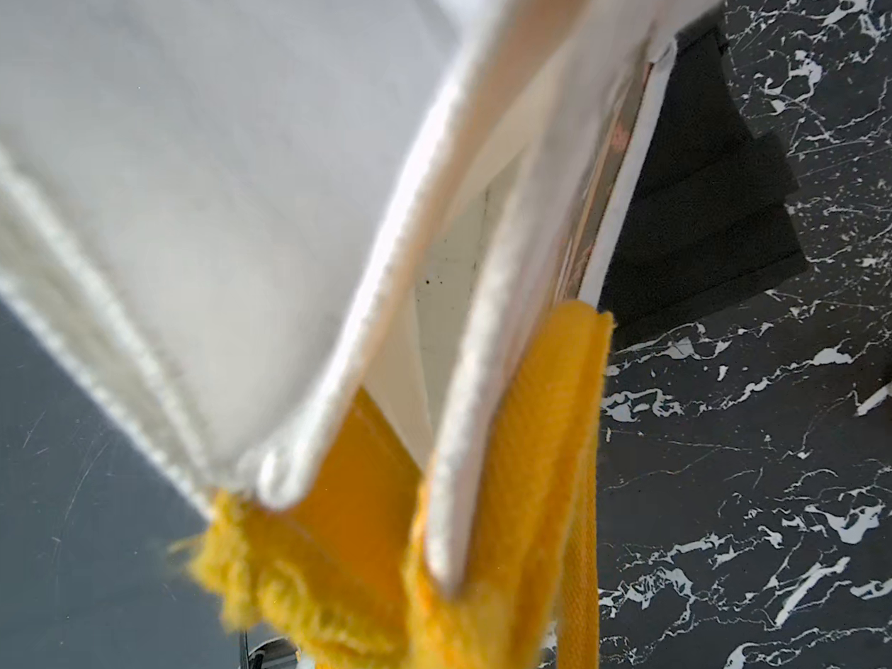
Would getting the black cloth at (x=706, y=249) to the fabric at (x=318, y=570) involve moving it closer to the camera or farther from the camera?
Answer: closer
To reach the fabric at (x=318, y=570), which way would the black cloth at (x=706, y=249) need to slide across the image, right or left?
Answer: left
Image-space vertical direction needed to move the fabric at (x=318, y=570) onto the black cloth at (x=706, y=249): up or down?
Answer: up
